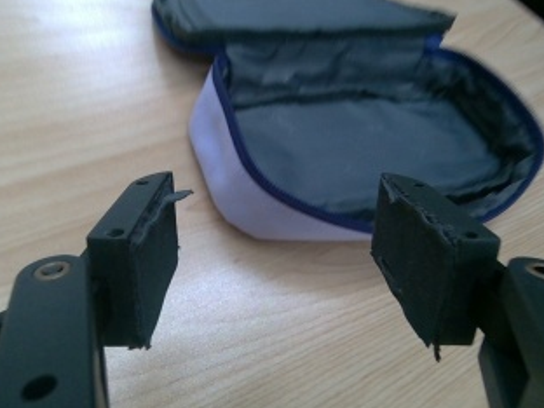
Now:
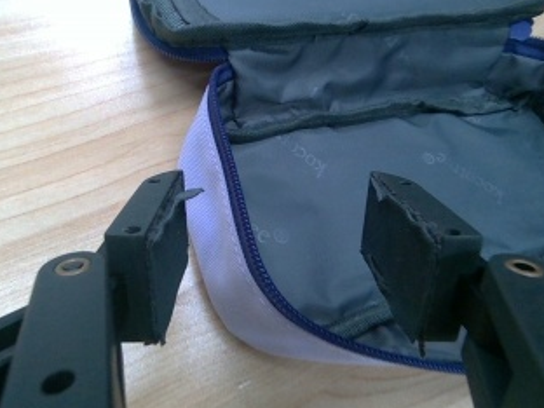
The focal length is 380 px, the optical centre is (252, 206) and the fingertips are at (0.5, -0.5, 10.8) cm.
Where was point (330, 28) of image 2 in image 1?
[295, 34]
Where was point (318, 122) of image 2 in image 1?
[289, 100]
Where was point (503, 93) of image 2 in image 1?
[427, 87]
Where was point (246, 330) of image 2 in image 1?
[245, 219]
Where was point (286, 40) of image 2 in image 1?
[265, 41]
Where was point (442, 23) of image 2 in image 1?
[376, 34]
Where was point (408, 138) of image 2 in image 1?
[356, 114]
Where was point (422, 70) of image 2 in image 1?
[365, 67]
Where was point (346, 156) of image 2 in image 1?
[310, 122]
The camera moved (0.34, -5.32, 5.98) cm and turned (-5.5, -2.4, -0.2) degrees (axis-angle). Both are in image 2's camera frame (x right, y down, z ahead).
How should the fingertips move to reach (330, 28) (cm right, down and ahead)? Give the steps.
In image 1: (295, 34)
Lens distortion: small
Corrected for the turn = (295, 34) rotated by (5.5, 2.4, 0.2) degrees = (315, -13)
Shift in y = -13 - 28 = -41 px
Pixels from centre = -13 - 206 = -219 px
Depth = (focal length · move down - pixels from centre · move ahead) / shift = (380 · (-5.32) - (-219) · 5.98) / (-41) = (-2021.6 - (-1309.62)) / (-41) = -711.98 / (-41) = 17.4 cm
Right of the camera = (x - centre x) · depth / focal length = (330 - 252) · 17.4 / 380 = 3.6 cm
Down from the camera = (y - centre y) · depth / focal length = (28 - 206) · 17.4 / 380 = -8.2 cm
From the fingertips = (right, down, depth) - fingertips = (3.6, -8.2, 17.4) - (0.5, -0.5, 10.8) = (3.1, -7.7, 6.6) cm
If I closed now, would that point be between the fingertips? no
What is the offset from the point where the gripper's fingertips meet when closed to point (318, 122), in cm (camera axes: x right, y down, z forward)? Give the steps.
In image 1: (289, 100)
Lens distortion: small
Corrected for the turn = (289, 100) rotated by (5.5, 2.4, 0.2) degrees = (307, 59)
Shift in y = 59 - 122 = -63 px
Pixels from centre = 59 - 206 = -147 px
Depth = (focal length · move down - pixels from centre · move ahead) / shift = (380 · (-5.32) - (-147) · 5.98) / (-63) = (-2021.6 - (-879.06)) / (-63) = -1142.54 / (-63) = 18.1 cm
Right of the camera = (x - centre x) · depth / focal length = (318 - 252) · 18.1 / 380 = 3.1 cm
Down from the camera = (y - centre y) · depth / focal length = (122 - 206) · 18.1 / 380 = -4.0 cm
From the fingertips = (right, down, depth) - fingertips = (3.1, -4.0, 18.1) - (0.5, -0.5, 10.8) = (2.6, -3.5, 7.3) cm
If I closed now, would that point be between the fingertips? no
